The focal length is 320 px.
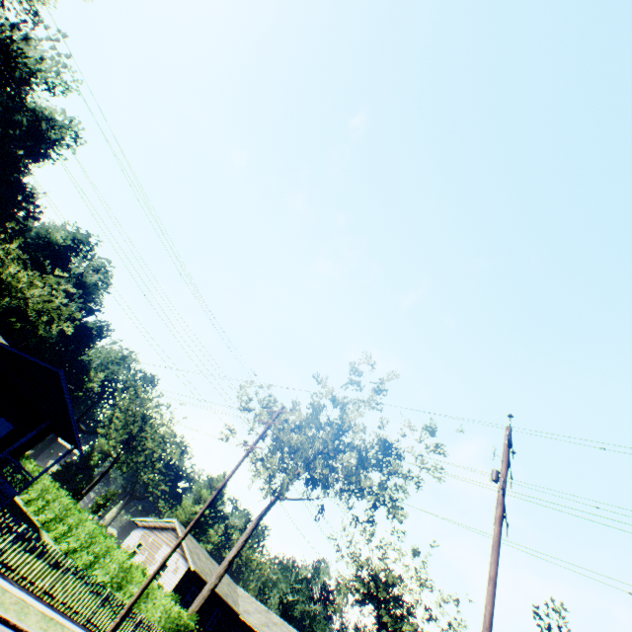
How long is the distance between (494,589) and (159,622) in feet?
59.4

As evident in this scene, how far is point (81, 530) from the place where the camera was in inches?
928

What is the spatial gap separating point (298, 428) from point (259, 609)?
26.2 m

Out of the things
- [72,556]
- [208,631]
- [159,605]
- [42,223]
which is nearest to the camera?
[159,605]

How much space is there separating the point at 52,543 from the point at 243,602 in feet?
80.7

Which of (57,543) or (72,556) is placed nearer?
(72,556)

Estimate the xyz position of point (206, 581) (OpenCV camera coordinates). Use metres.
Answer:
(-10.55, 25.63, 30.55)

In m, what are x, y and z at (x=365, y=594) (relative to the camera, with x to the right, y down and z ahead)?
(6.72, 37.60, 42.59)

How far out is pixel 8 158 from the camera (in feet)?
128

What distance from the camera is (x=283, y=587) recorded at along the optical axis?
7075cm

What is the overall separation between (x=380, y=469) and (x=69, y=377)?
213ft

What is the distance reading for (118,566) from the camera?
1948 centimetres

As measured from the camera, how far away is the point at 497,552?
28.2ft

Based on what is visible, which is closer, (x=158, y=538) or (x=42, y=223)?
(x=158, y=538)

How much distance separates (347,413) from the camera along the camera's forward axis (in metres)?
25.6

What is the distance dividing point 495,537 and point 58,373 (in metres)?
25.1

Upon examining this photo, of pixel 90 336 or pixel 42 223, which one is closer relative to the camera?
pixel 90 336

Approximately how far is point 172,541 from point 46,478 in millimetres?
13988

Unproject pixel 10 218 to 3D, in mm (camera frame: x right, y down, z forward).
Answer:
(-48843, -15545, 50500)

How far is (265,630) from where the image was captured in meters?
32.5

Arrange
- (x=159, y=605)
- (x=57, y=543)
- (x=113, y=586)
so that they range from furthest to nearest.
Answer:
(x=57, y=543) > (x=113, y=586) > (x=159, y=605)

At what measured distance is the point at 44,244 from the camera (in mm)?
67938

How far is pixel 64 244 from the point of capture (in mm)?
72188
